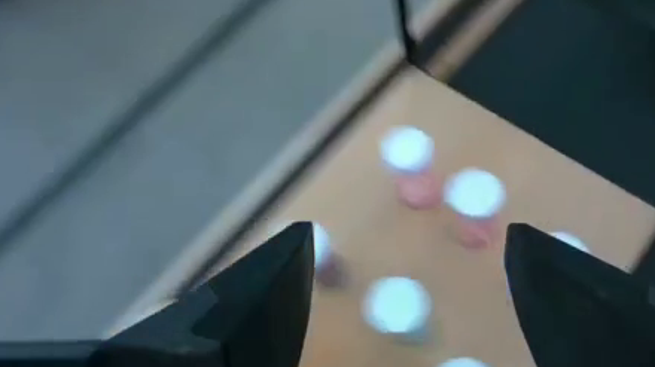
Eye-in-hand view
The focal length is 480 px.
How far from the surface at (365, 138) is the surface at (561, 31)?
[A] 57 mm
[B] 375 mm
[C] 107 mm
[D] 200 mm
D
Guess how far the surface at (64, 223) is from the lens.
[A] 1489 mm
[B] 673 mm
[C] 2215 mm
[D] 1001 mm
A
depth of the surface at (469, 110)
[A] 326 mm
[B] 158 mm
A
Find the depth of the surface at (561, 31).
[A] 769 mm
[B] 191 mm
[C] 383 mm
C
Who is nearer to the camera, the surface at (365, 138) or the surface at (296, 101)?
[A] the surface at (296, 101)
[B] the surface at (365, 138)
B
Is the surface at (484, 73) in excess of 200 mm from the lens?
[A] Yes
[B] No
A
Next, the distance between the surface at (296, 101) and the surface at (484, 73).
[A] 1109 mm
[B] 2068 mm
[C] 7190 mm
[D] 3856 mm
A
